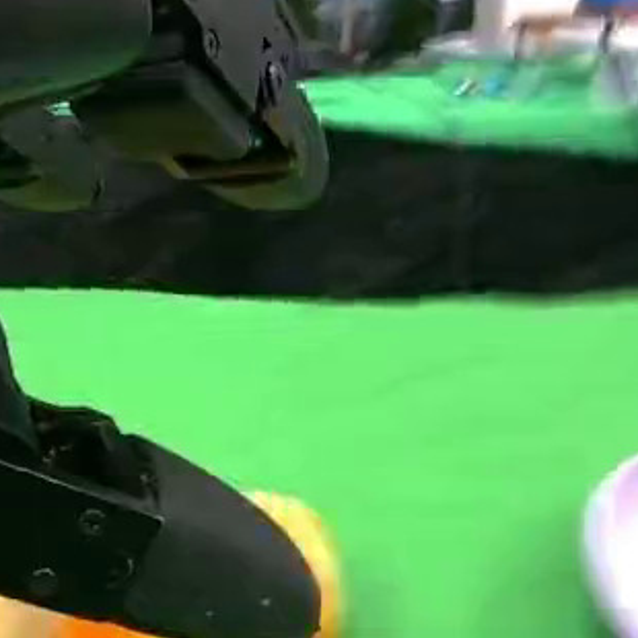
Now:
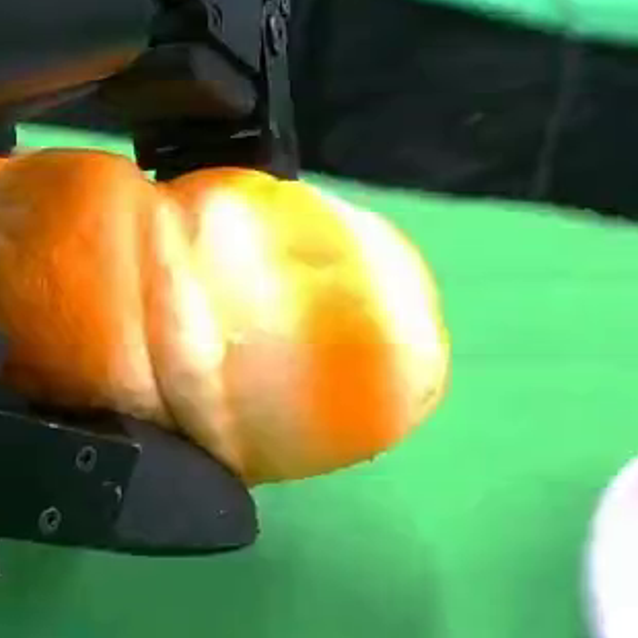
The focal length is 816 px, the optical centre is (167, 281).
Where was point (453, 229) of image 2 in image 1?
[405, 327]
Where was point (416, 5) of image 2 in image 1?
[326, 134]
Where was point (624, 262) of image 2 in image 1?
[546, 336]
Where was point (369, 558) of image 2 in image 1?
[417, 594]
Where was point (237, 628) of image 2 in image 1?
out of view
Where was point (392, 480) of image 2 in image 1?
[416, 535]
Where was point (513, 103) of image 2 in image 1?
[421, 207]
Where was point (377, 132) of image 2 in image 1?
[309, 246]
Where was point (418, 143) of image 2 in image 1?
[346, 250]
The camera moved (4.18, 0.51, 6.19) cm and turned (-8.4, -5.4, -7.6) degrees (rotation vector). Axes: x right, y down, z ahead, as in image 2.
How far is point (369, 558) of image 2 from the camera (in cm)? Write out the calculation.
In image 1: (417, 594)
Lens distortion: small
With the camera's turn undone = (417, 594) rotated by (8.4, 5.4, 7.6) degrees = (454, 505)
Disparity in x = 454 - 369 = 85 px
Pixels from centre = 454 - 167 = 287 px
Depth = (focal length × move right - pixels from centre × move ahead) / disparity = (816 × 4.18 - 287 × 6.19) / 85 = (3410.88 - 1776.53) / 85 = 1634.35 / 85 = 19.2 cm
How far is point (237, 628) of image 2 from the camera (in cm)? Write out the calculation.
In image 1: out of view, so can't triangulate
Depth ≈ 16.9 cm
